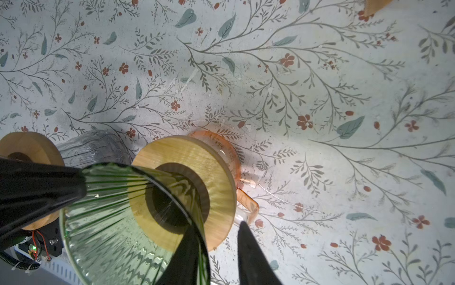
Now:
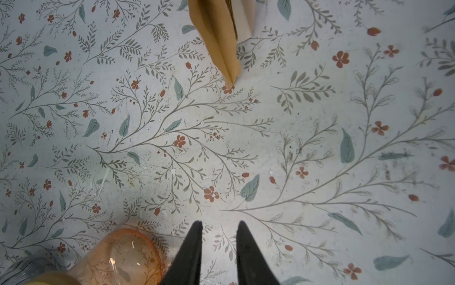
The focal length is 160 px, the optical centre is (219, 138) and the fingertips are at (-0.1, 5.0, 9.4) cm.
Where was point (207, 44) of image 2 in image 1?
out of view
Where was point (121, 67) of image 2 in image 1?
out of view
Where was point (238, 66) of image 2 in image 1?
out of view
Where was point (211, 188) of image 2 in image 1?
[306, 117]
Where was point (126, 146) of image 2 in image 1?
[223, 50]
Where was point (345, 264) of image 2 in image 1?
[416, 215]
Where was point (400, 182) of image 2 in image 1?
out of view
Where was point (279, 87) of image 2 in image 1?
[428, 30]
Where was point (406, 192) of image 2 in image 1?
out of view
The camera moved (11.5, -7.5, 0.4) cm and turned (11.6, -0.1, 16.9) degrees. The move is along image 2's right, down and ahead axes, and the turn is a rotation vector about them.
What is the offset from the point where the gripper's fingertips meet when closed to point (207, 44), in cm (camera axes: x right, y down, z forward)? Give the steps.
Match in image 1: out of view, so can't triangulate
Depth by eye ≈ 16.2 cm
Right of the camera ≈ -1.2 cm
Down from the camera ≈ -9.0 cm
From the fingertips = (right, down, depth) - fingertips = (-1.2, -9.0, 16.2) - (-0.1, 5.0, 9.4) = (-1.1, -14.0, 6.8) cm
Would the fingertips close on that exact spot? no
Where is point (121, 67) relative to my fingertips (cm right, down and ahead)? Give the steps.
Match in image 1: out of view, so can't triangulate
Depth by eye ≈ 24.1 cm
Right of the camera ≈ -14.7 cm
Down from the camera ≈ -10.1 cm
From the fingertips = (right, down, depth) - fingertips = (-14.7, -10.1, 24.1) - (-0.1, 5.0, 9.4) = (-14.6, -15.1, 14.7) cm
Would the fingertips close on that exact spot? no
